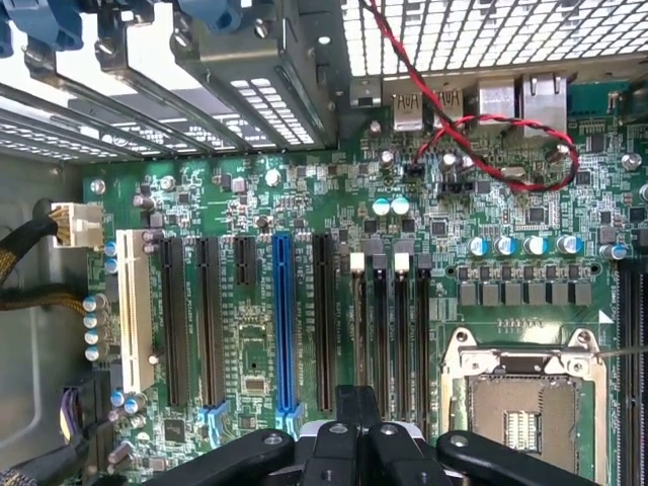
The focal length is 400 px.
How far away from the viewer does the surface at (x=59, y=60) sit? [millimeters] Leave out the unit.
104
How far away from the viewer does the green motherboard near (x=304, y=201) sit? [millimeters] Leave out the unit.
207
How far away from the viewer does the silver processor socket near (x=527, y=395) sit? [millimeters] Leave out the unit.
193
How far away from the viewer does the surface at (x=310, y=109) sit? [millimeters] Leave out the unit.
143
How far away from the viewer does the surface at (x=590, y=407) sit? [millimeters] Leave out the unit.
190
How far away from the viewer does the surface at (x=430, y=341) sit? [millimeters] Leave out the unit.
200
